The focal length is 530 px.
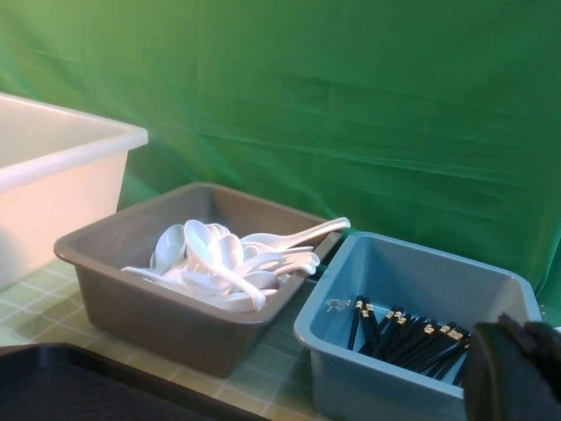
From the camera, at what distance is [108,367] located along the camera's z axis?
0.49 m

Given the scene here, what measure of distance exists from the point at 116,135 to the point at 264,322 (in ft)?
1.33

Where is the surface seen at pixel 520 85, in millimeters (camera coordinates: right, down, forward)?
(287, -149, 628)

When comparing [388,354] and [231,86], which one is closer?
[388,354]

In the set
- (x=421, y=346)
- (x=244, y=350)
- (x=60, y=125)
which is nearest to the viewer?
(x=244, y=350)

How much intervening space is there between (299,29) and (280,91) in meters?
0.08

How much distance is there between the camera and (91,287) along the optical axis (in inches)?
20.31

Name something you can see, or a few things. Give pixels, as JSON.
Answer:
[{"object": "blue box", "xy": [411, 364]}]

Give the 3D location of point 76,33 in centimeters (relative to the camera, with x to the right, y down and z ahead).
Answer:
(-30.1, -26.2, 82.5)

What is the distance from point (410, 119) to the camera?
0.69 metres

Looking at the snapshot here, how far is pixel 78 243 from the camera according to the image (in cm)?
55.5

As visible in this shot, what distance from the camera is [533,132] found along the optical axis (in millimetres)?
640

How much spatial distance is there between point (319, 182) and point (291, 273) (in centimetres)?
22.0

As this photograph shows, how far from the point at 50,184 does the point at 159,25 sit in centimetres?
29.7

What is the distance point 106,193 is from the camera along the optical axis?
0.72 m

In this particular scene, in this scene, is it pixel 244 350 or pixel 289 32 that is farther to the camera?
pixel 289 32

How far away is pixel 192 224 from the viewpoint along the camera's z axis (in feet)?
2.28

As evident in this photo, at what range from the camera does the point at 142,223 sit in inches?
26.02
